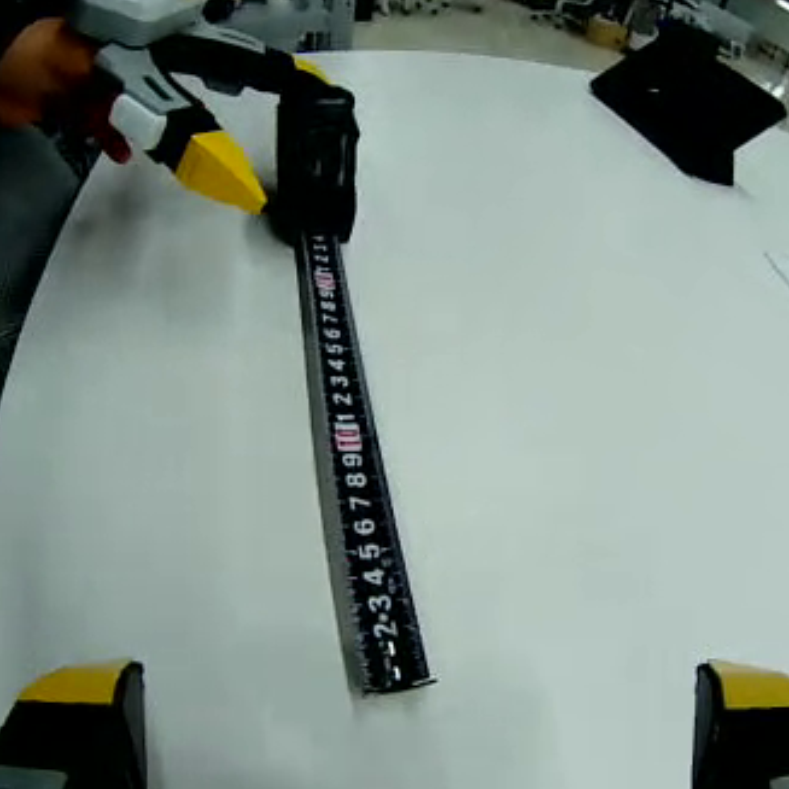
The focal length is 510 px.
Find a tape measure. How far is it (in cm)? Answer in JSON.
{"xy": [375, 604], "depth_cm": 17.2}
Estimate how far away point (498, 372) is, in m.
0.248
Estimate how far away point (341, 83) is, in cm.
45.4
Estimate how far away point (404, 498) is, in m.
0.209
